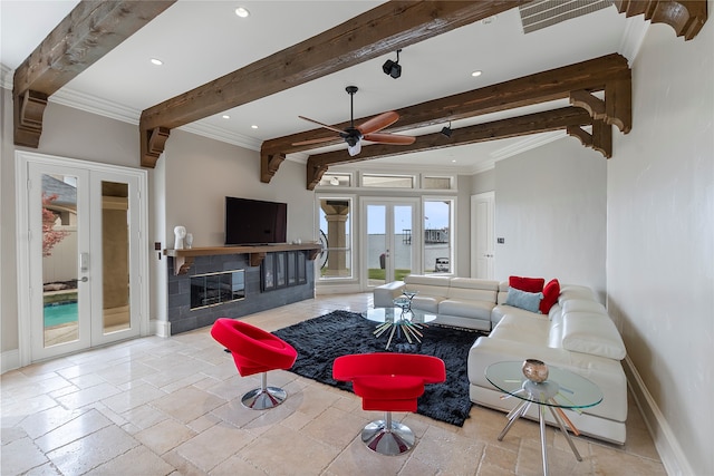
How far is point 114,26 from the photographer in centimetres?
214

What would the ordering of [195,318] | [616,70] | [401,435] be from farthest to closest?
[195,318] > [616,70] > [401,435]

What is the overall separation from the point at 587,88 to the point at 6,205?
5.84 m

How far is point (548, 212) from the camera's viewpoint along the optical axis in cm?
552

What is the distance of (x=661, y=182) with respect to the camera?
2.15 meters

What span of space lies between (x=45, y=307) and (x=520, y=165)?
7258 millimetres

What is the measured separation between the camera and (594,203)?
4.77m

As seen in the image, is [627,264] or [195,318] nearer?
[627,264]

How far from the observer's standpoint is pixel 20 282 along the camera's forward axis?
338 cm

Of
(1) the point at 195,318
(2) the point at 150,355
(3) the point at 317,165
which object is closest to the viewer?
(2) the point at 150,355

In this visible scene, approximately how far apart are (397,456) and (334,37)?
2964 mm

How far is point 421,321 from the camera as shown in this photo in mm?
3770

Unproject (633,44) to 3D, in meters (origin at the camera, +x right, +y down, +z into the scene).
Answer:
(2.25, -1.58, 2.68)

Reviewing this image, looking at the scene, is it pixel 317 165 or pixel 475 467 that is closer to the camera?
pixel 475 467

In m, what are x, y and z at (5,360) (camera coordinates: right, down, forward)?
(-3.51, 1.22, 3.28)

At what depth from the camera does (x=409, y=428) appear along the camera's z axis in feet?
7.66

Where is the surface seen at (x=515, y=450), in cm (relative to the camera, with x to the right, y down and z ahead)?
(102, 136, 210)

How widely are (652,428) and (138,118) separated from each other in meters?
6.00

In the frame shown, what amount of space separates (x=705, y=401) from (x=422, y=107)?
357cm

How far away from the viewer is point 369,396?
2041 mm

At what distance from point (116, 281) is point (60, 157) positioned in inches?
61.3

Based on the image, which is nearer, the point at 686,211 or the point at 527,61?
the point at 686,211

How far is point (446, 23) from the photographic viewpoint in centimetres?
206
